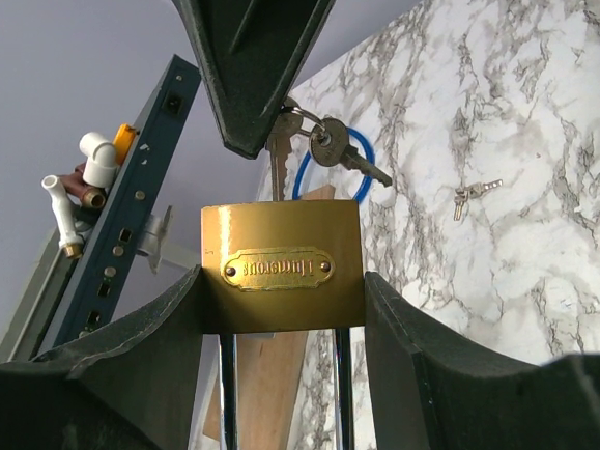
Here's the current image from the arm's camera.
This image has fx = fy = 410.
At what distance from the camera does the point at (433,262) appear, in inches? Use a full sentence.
From the lens, the point at (433,262) is about 19.5 in away.
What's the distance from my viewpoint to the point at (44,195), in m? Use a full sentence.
The point at (44,195) has a depth from the camera of 0.672 m.
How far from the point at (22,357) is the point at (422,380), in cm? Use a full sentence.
The segment joining the point at (422,380) and the point at (22,357) has a length of 60.0 cm.
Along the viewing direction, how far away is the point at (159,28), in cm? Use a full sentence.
Looking through the camera, the point at (159,28) is about 87.6 cm away.
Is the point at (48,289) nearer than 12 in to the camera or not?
no
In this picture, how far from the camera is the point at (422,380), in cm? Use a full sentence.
Along the camera's viewing axis, the point at (422,380) is 7.0 cm out.
